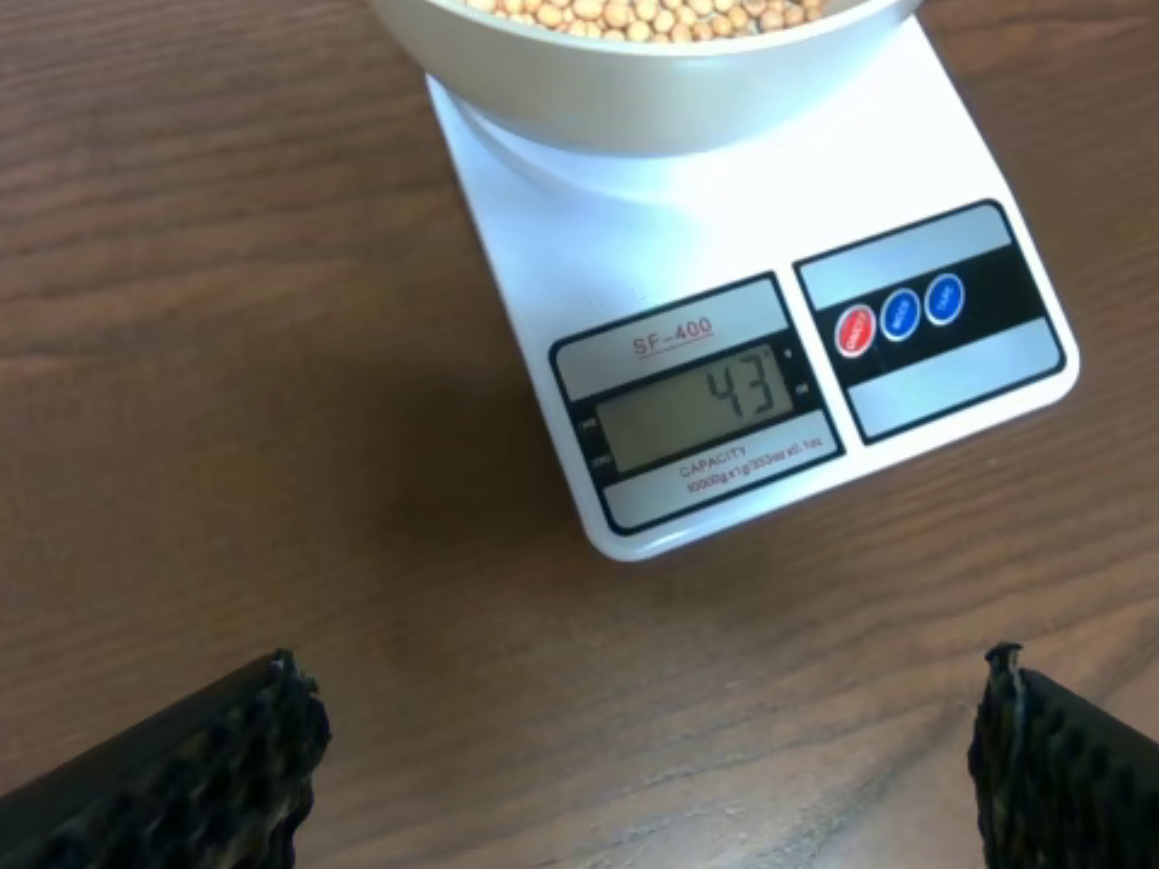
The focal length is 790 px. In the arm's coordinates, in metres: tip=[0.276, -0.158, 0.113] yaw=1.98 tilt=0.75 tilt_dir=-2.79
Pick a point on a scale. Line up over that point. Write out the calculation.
Scale: at (785, 313)
Going straight down, the gripper lands at: (621, 692)
Offset right in the picture: about 0.042 m
Offset up in the picture: about 0.102 m
Picture right, in the arm's axes = (cos(yaw), sin(yaw)) = (cos(1.98), sin(1.98)) = (-0.398, 0.917)
Picture up, in the arm's axes = (-sin(yaw), cos(yaw)) = (-0.917, -0.398)
Move = offset right * picture right + offset up * picture up = 0.042 * (-0.398, 0.917) + 0.102 * (-0.917, -0.398) = (-0.110, -0.002) m
New position = tip + move = (0.276, -0.158) + (-0.110, -0.002) = (0.166, -0.160) m
Length of the move = sqrt((-0.110)^2 + (-0.002)^2) = 0.110 m
Lined up before the move (within 0.02 m)? 0.110 >= 0.02, so no
